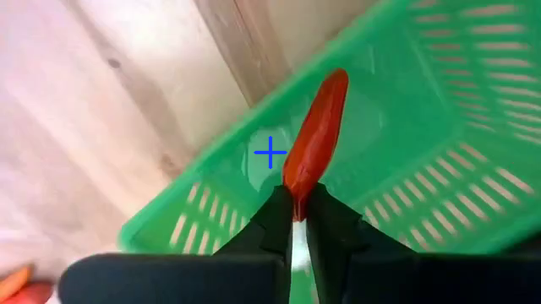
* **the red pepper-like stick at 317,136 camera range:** 10 cm
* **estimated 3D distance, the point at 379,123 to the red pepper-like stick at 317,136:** 6 cm
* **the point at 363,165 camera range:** 16 cm
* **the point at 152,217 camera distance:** 16 cm
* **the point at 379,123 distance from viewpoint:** 14 cm
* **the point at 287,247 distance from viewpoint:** 6 cm
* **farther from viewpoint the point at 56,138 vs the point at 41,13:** The point at 56,138
